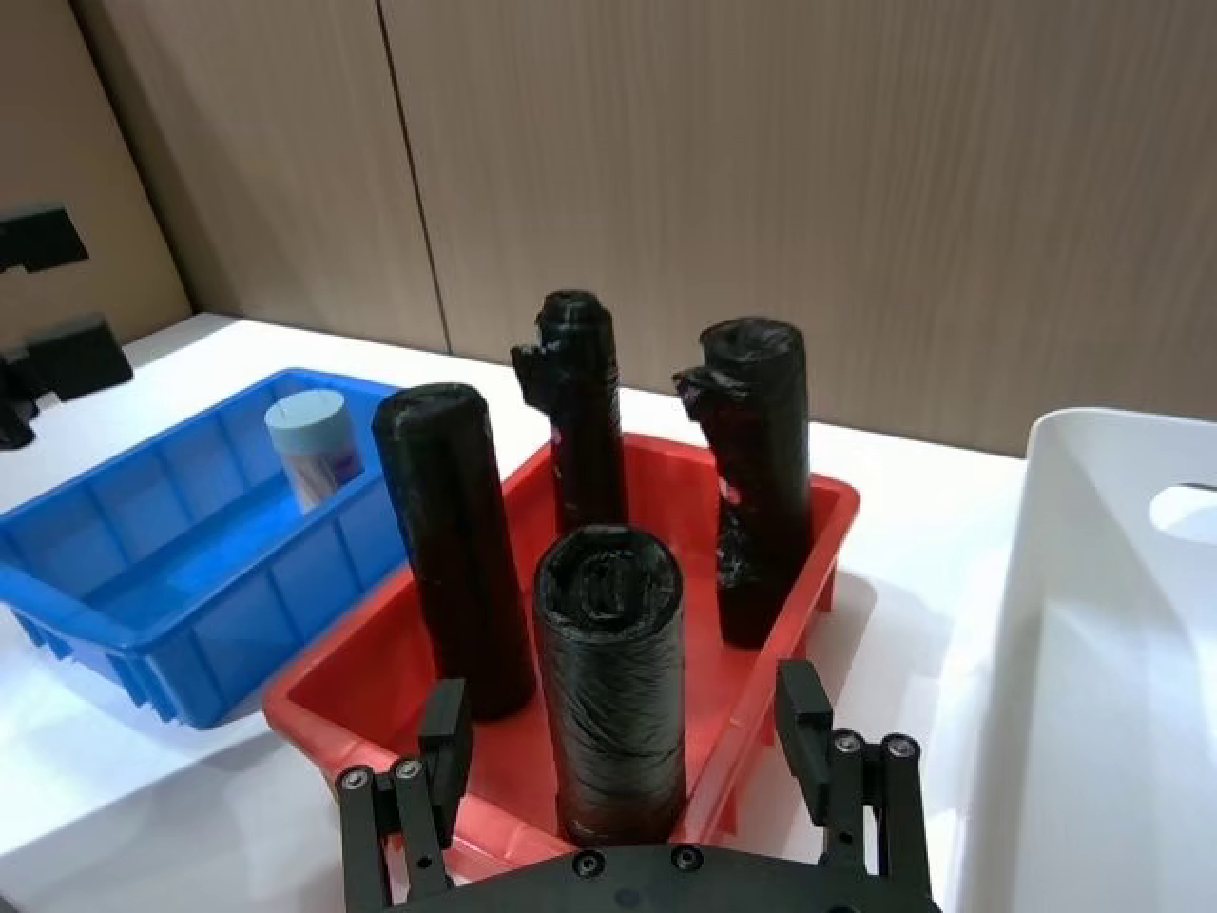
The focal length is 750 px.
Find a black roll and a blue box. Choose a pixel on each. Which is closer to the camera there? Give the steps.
Black roll: at (605, 594), depth ≈ 19.7 cm
Blue box: at (172, 569), depth ≈ 46.9 cm
Comparison: 19.7 < 46.9
Answer: black roll
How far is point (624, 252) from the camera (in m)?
0.584
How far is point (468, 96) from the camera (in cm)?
57.9
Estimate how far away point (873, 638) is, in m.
0.389
